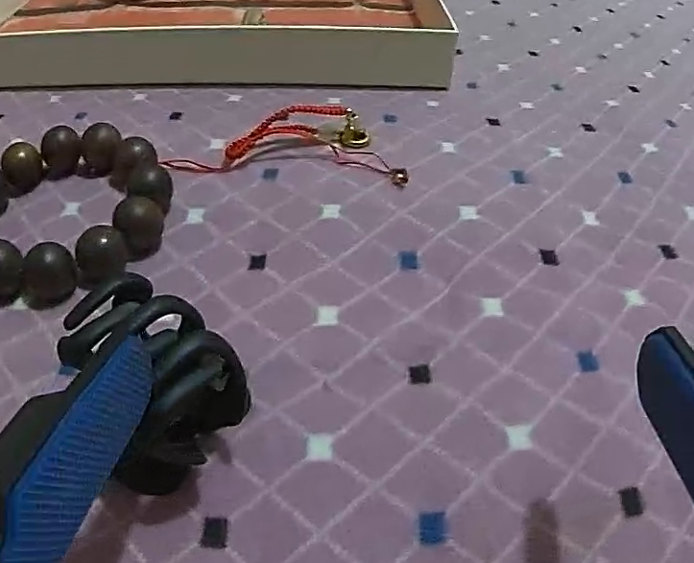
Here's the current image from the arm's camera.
1. Of the two, the tray seen at (188,63) and the bed seen at (582,231), which is closest to the camera?
The bed.
2. the depth at the black hair clip seen at (174,385)? Measure in millimeters.
About 124mm.
3. need distance the tray seen at (188,63) to the bed seen at (582,231)
Measure in millimeters.
About 215mm.
4. distance from camera to the spot at pixel (258,169)? Measure in millimeters.
About 244mm.
